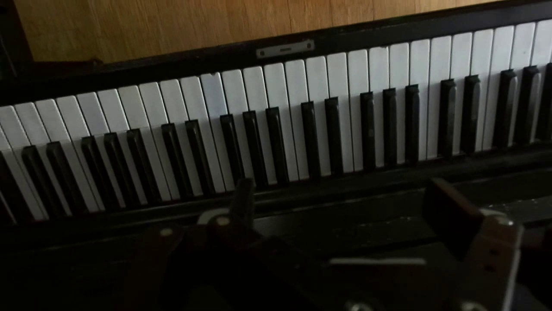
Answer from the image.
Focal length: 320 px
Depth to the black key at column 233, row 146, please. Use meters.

About 0.377 m.

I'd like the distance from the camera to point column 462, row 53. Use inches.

About 14.1 in.

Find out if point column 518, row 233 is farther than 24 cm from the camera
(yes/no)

No.

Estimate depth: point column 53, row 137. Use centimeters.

About 37.2 cm.

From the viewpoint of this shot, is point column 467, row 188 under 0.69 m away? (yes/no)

Yes.

